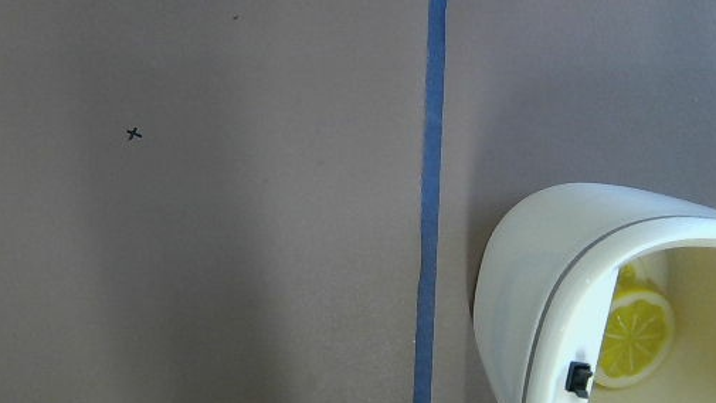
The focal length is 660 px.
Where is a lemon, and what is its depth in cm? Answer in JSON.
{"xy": [637, 344], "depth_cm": 36.9}
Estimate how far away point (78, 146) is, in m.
0.366
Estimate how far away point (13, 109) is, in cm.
36.3
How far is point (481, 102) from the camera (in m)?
0.364
